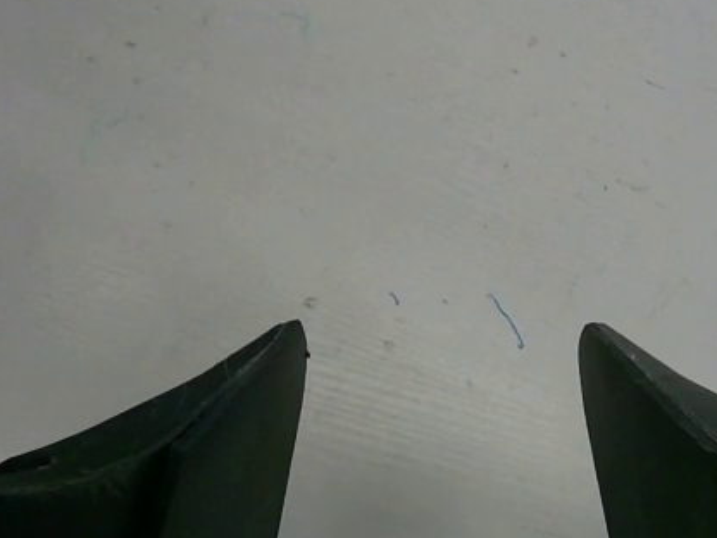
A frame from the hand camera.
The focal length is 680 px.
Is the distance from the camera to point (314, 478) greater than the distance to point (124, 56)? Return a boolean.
False
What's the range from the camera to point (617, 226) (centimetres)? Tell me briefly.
Estimated at 28 centimetres.
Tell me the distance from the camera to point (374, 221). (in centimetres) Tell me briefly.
Depth: 26 centimetres.
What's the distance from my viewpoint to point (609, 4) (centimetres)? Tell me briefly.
I'd say 32 centimetres.
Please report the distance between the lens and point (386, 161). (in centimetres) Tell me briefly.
It's 27 centimetres away.
